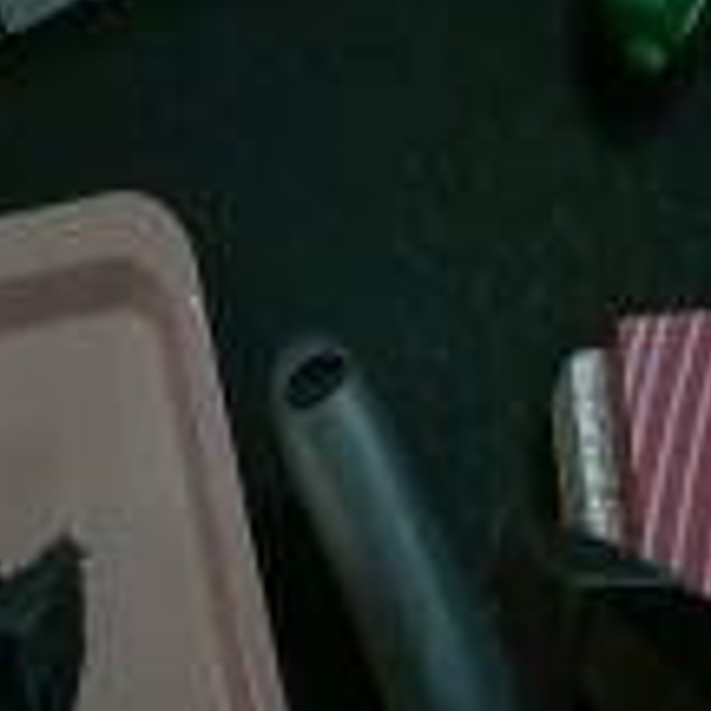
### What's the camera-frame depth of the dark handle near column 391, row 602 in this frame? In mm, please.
Maybe 197 millimetres.

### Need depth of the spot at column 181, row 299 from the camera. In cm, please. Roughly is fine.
That's 24 centimetres.

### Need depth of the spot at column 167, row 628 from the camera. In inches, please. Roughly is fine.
It's 9 inches away.

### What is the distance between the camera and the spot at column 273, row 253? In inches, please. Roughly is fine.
Maybe 10 inches.

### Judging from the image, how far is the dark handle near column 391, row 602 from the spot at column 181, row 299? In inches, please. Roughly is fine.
Close to 3 inches.

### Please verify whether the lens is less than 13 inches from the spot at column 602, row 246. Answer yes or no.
yes

